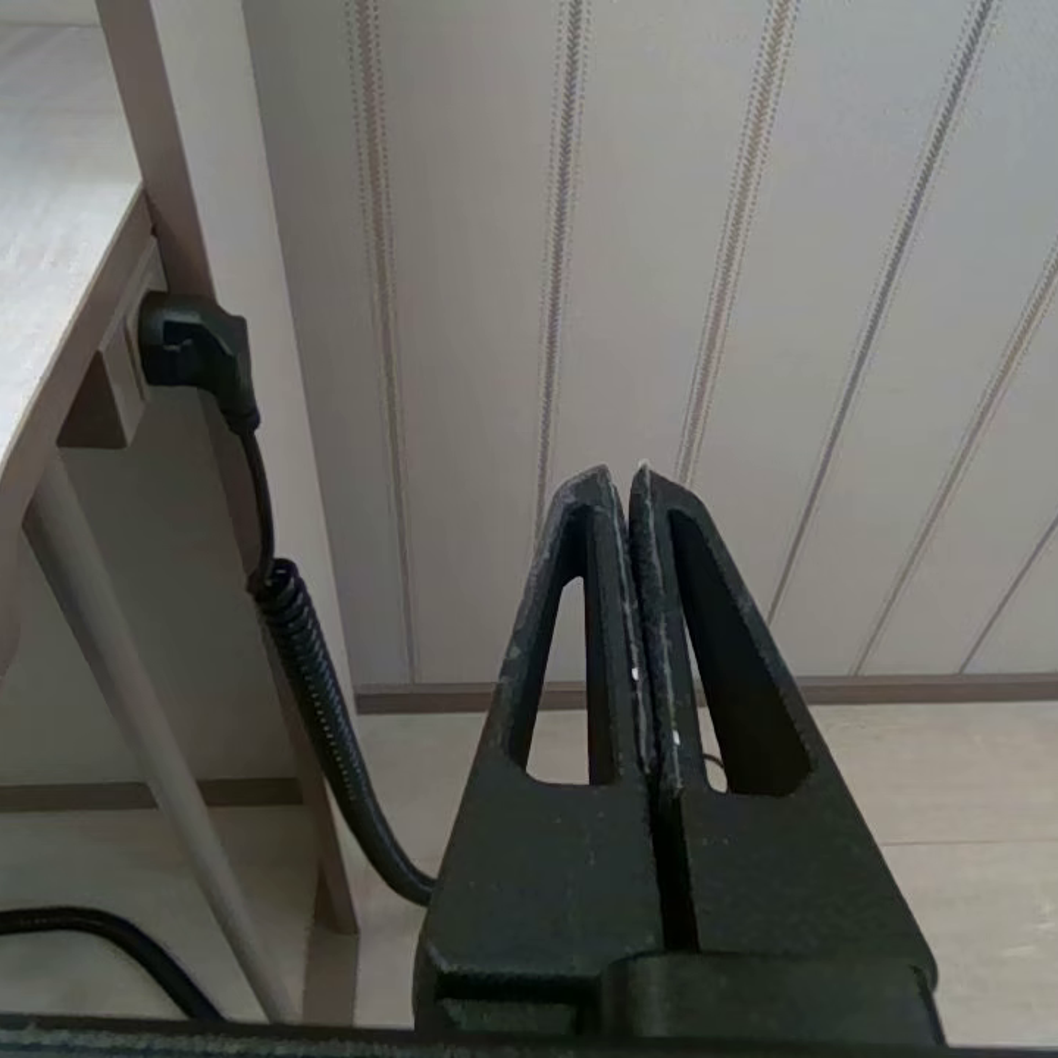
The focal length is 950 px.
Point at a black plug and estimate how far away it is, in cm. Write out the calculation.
Position in the image: (194, 340)
Endpoints: (187, 385), (228, 314)
Apparent size = √((228 - 187)² + (385 - 314)²) = 82 px
Physical size ≈ 3.2 cm
Depth = focal length × physical size / apparent size = 950 × 3.2 / 82 = 37.1 cm
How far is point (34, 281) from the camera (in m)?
0.276
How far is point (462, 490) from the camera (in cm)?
88.3
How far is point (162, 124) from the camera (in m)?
0.336
